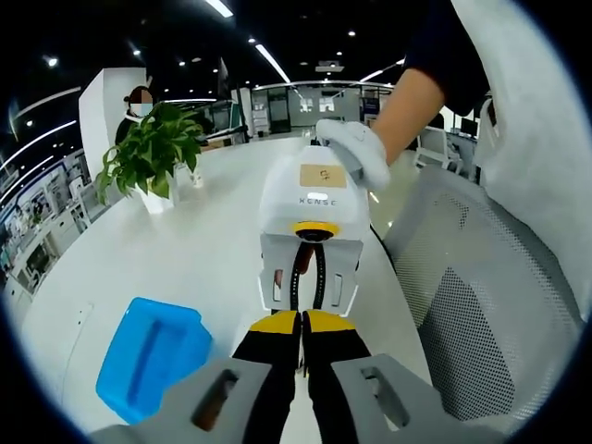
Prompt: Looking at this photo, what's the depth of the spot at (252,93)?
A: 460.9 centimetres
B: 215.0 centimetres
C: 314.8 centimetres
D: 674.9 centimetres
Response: A: 460.9 centimetres

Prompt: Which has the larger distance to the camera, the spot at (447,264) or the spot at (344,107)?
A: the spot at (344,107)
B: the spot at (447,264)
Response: A: the spot at (344,107)

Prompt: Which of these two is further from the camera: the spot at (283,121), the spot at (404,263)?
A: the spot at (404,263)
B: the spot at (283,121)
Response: B: the spot at (283,121)

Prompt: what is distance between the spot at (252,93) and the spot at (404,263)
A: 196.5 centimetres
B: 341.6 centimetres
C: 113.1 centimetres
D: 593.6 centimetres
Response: D: 593.6 centimetres

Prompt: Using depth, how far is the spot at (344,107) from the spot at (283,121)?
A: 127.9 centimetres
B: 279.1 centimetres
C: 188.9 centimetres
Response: C: 188.9 centimetres

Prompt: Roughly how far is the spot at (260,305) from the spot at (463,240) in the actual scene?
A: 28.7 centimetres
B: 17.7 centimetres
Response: A: 28.7 centimetres

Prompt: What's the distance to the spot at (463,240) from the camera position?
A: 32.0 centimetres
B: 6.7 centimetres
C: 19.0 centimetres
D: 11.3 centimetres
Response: C: 19.0 centimetres

